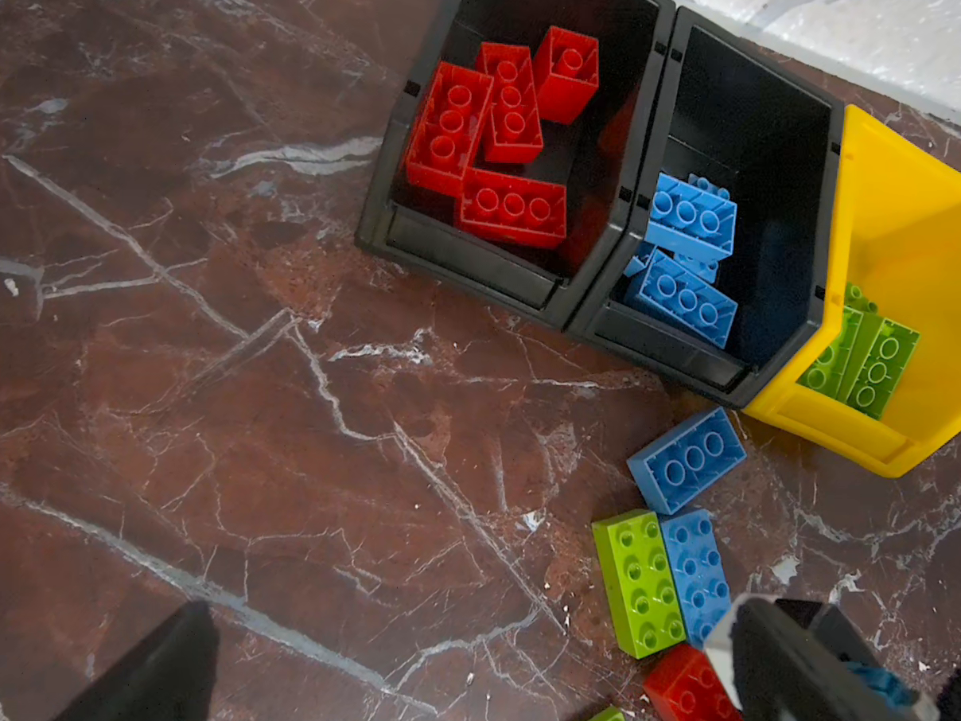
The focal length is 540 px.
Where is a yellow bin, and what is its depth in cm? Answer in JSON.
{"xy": [910, 242], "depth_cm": 37.8}
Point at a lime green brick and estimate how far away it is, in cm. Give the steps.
Location: (629, 540)
Opposite edges: (606, 592), (671, 576)
Apparent size = sqrt((671 - 606)**2 + (592 - 576)**2) = 67 px
True size ~ 3.7 cm
Depth = focal length * true size / apparent size = 540 * 3.7 / 67 = 29.8 cm
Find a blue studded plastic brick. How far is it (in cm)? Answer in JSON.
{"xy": [698, 451], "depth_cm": 31.3}
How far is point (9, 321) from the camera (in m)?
0.248
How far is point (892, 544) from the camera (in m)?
0.365
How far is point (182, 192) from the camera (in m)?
0.282
